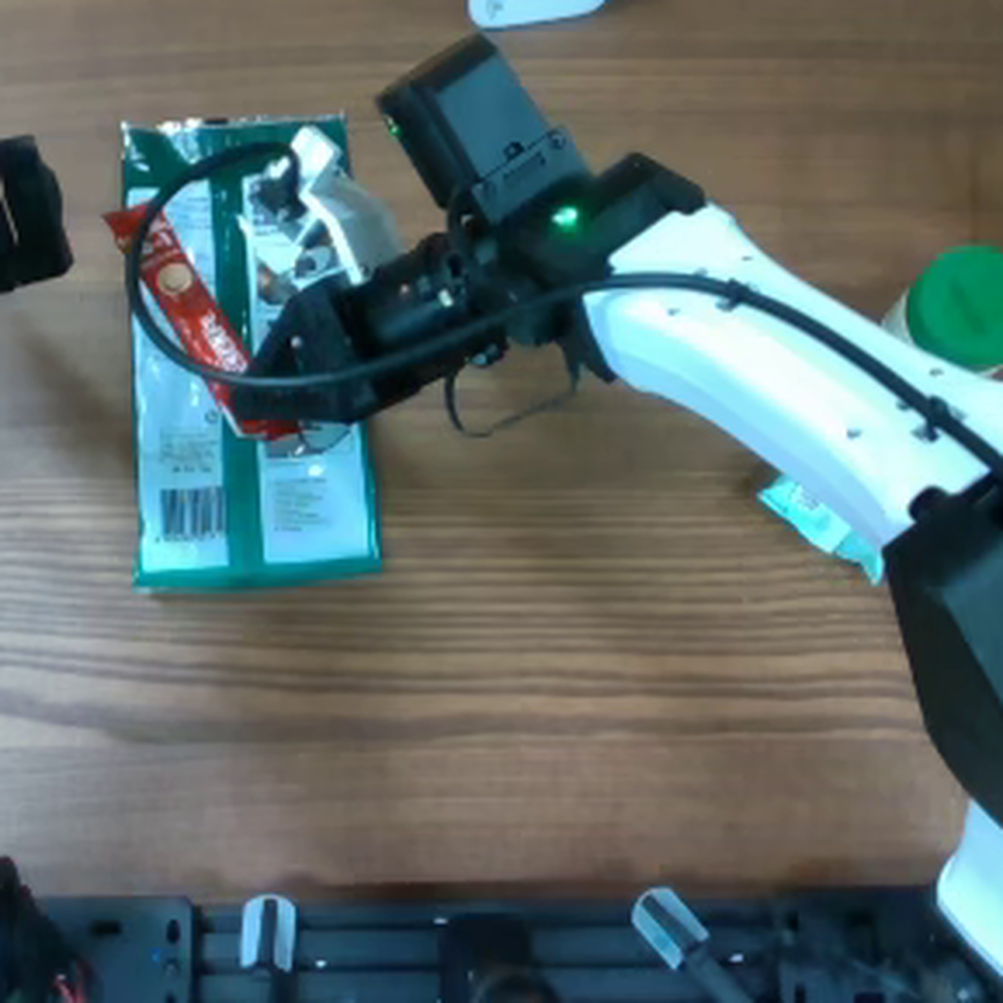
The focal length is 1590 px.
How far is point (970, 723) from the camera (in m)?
0.485
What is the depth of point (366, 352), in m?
0.719
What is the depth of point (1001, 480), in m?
0.475
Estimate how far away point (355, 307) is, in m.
0.728
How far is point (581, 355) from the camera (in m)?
0.647
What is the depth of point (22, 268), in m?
0.750
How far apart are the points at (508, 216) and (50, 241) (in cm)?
22.5
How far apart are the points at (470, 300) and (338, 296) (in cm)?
6.0
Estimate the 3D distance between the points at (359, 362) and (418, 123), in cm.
11.0
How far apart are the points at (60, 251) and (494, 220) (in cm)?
21.6
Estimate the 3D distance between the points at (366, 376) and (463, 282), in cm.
6.1
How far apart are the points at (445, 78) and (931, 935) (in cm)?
44.0
